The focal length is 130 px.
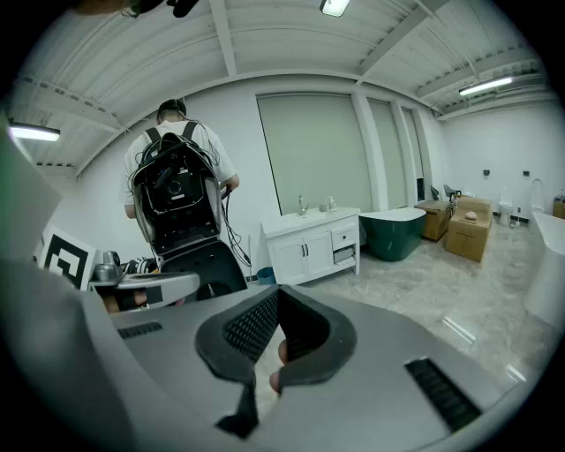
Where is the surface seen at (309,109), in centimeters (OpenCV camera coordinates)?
(40.3, -169.1, 162.1)

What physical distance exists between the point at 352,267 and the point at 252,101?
2.546m

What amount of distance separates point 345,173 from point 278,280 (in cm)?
176.2

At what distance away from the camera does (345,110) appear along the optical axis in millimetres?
1691

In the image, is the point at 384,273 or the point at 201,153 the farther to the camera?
the point at 384,273

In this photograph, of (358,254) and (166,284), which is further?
(358,254)

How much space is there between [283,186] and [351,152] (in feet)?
4.062

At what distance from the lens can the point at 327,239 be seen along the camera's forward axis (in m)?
1.306

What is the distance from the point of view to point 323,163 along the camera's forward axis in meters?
1.783

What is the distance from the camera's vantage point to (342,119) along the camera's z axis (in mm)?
1712

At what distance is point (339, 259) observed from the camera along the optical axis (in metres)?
1.408

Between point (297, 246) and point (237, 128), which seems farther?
point (237, 128)

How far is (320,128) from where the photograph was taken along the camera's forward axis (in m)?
1.691

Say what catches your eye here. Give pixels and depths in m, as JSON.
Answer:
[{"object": "dark handle", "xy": [306, 249], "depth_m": 1.285}]

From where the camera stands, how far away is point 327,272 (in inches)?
54.41

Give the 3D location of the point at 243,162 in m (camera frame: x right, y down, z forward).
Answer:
(-0.474, -0.717, 1.502)

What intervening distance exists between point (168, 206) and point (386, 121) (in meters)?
3.397

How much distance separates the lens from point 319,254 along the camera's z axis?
132.1cm
